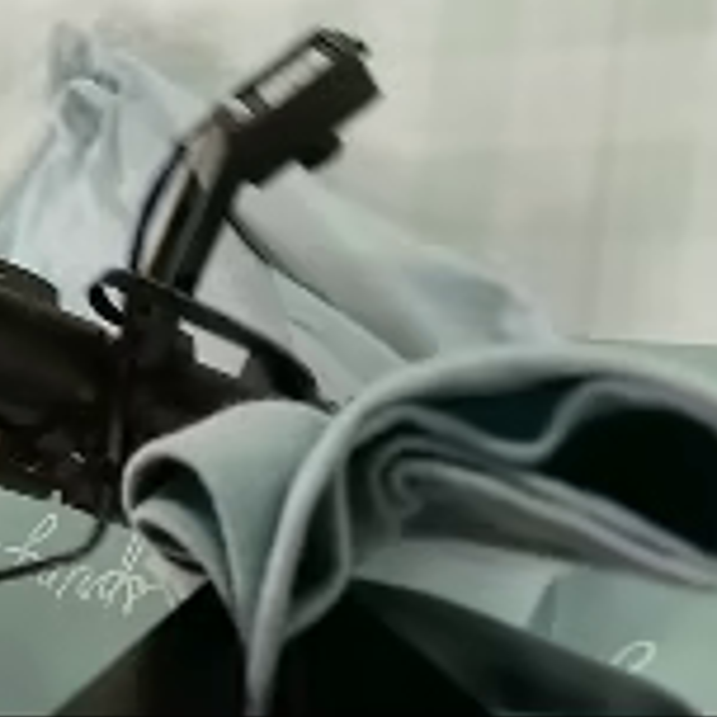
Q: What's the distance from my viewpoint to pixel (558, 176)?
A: ~45.0 centimetres
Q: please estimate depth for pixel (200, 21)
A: ~55.1 centimetres
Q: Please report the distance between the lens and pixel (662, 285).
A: ~42.4 centimetres
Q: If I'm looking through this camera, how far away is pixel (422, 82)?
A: ~48.5 centimetres
